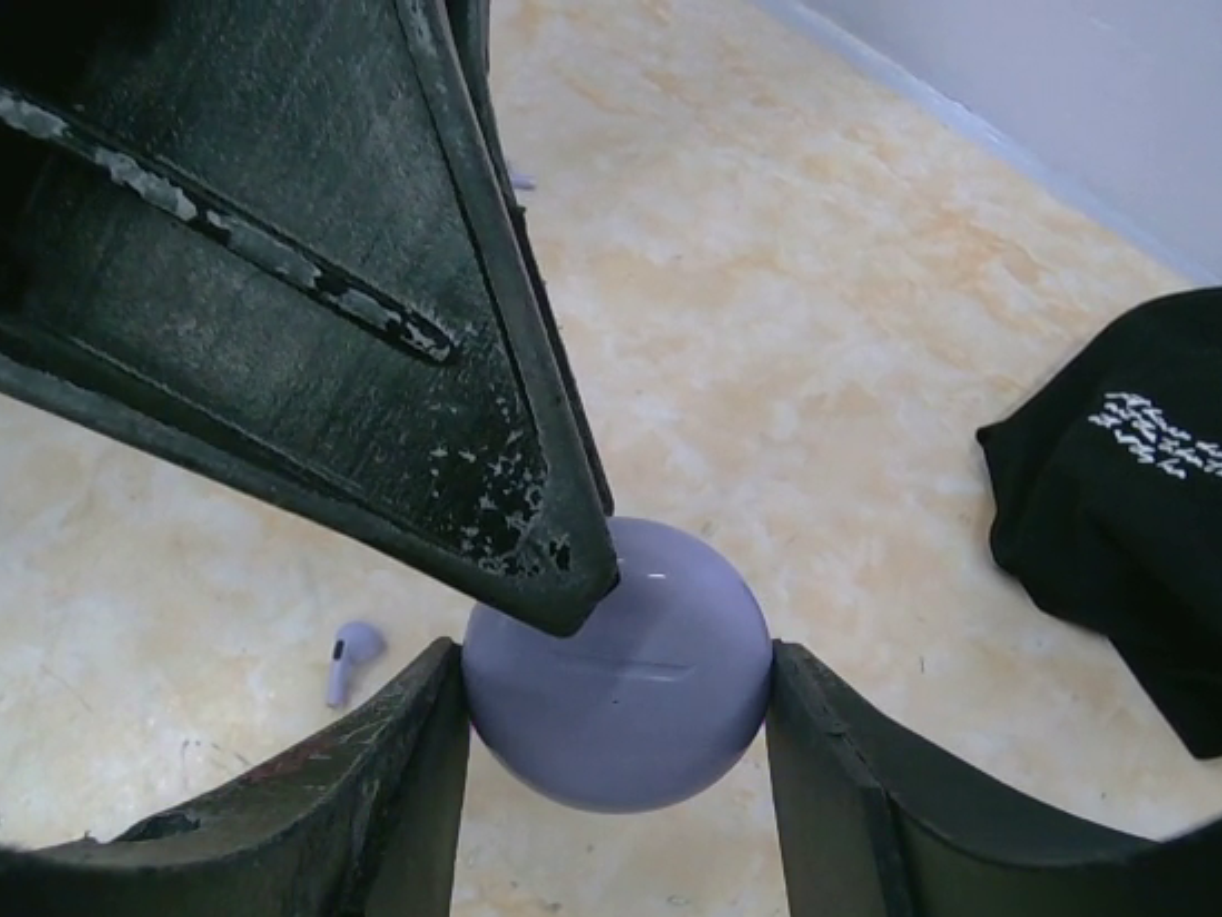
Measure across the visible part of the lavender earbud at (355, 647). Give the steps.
Physical size ≈ 2.7 cm
Opposite edges: (328, 685), (371, 626)
Apparent size = √((371 − 328)² + (685 − 626)²) = 73 px
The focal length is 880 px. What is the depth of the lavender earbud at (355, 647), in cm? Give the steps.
Distance = focal length × physical size / apparent size = 880 × 2.7 / 73 = 32.5 cm
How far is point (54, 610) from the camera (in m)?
0.323
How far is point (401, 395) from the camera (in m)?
0.095
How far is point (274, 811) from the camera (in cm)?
7.9
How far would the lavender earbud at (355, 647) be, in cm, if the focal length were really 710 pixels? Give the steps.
Distance = focal length × physical size / apparent size = 710 × 2.7 / 73 = 26.3 cm
